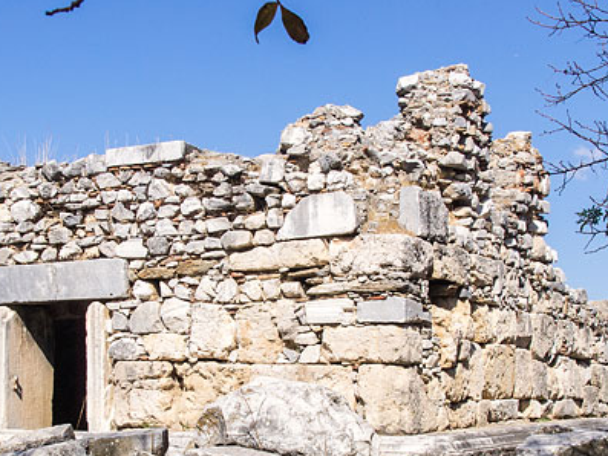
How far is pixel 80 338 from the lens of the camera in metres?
11.1

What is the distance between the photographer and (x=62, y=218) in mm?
8305

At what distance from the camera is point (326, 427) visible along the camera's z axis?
6.23 meters

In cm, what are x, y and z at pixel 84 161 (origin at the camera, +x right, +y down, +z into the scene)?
(-202, -61, 826)

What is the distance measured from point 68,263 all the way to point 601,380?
6883 millimetres

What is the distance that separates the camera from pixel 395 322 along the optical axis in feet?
23.0

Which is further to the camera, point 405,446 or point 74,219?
point 74,219

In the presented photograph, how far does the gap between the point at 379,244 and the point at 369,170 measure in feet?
2.19

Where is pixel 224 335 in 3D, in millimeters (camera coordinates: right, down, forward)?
(-683, 925, 7634)

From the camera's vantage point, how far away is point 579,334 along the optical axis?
10.7 meters

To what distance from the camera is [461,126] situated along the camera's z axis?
27.4 ft

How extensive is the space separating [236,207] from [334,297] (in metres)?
1.19

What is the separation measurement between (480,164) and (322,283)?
2.32 metres

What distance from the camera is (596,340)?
11407 mm

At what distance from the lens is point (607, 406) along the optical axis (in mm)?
11356

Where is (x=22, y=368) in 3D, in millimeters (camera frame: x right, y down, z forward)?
(-2742, 1358, 8536)

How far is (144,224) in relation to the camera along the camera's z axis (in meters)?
7.99

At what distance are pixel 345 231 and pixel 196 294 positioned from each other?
1.48 metres

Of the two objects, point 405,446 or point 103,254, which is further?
point 103,254

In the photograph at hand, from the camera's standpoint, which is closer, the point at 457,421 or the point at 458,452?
the point at 458,452

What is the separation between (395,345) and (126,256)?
2620mm
